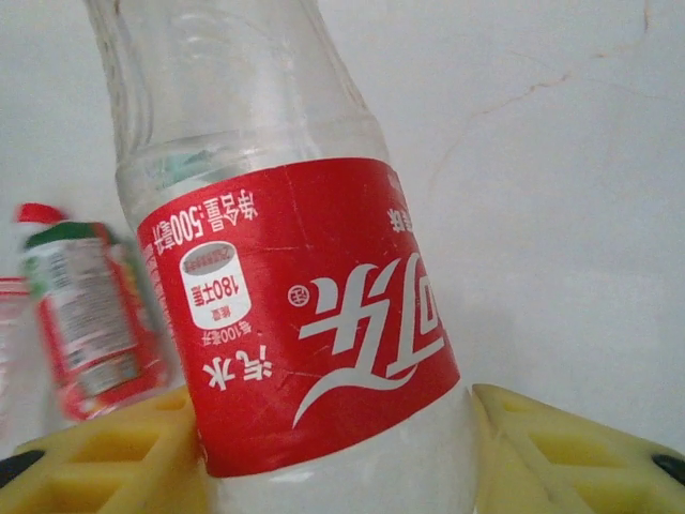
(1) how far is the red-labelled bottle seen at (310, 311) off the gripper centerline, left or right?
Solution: I'd say 6 mm left.
